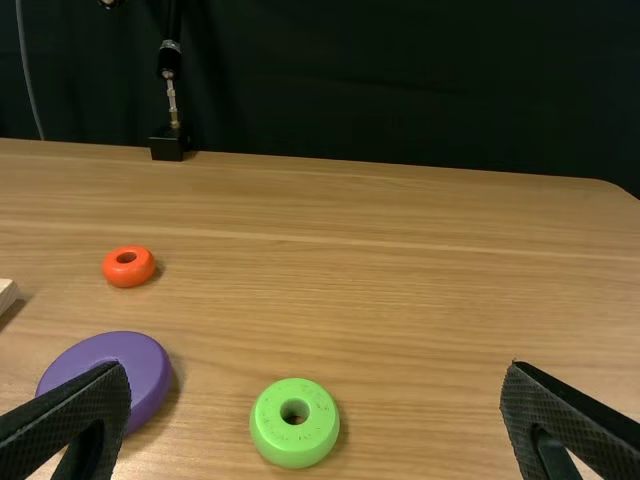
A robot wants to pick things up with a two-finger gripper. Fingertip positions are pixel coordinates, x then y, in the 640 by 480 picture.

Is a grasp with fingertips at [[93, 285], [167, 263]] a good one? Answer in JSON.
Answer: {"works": true}

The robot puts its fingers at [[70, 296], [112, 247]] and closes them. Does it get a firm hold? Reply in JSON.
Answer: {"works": false, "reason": "misses"}

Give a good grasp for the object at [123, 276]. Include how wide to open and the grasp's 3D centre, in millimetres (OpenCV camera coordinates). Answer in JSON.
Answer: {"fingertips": [[91, 281], [168, 263]], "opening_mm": 65, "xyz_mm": [-164, 28, 348]}

